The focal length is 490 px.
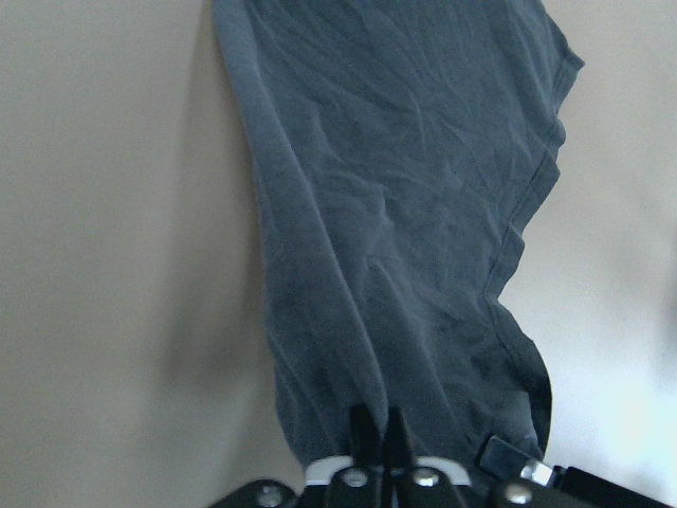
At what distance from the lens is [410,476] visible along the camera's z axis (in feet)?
0.39

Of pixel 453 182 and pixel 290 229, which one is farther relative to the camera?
pixel 453 182

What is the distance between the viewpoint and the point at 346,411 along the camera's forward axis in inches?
6.60

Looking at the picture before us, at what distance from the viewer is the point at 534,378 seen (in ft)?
1.30

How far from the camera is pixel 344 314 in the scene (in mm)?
203

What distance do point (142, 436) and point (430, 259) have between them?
21.3 centimetres

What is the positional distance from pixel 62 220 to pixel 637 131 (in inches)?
22.78

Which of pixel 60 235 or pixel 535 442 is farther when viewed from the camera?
pixel 535 442

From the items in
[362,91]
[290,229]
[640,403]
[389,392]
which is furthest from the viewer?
[640,403]

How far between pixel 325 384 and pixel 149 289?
0.279 ft

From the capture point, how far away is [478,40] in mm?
406

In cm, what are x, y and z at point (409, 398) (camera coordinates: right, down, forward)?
(4.6, 9.2, 31.9)

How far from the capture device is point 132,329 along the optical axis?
7.86 inches

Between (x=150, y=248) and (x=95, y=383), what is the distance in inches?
2.26

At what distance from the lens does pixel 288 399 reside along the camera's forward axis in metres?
0.19

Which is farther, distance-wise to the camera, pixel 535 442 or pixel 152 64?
pixel 535 442

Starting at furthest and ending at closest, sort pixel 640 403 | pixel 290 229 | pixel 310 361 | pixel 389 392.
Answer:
1. pixel 640 403
2. pixel 389 392
3. pixel 290 229
4. pixel 310 361

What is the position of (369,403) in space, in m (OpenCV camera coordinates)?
(0.010, 0.048, 0.160)

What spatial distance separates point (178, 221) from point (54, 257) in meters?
0.05

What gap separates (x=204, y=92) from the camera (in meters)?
0.23

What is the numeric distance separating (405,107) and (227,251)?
7.30 inches

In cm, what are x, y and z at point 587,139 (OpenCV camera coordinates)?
(24.3, -11.5, 48.0)

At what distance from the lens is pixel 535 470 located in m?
0.32
